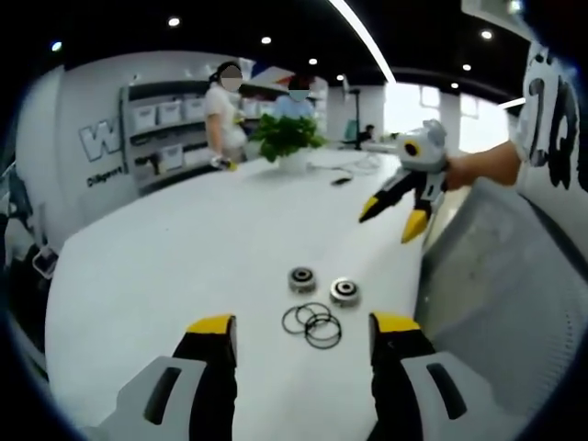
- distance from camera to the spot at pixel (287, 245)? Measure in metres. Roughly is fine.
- 0.4 m
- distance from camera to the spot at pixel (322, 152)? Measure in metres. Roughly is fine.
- 1.7 m
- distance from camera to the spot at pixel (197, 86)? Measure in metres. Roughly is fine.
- 1.8 m
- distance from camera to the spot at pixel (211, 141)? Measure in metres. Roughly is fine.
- 1.2 m
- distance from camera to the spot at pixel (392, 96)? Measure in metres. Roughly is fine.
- 3.8 m
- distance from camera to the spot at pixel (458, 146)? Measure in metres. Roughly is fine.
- 3.3 m
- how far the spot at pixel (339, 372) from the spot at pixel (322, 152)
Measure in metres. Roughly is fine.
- 1.8 m
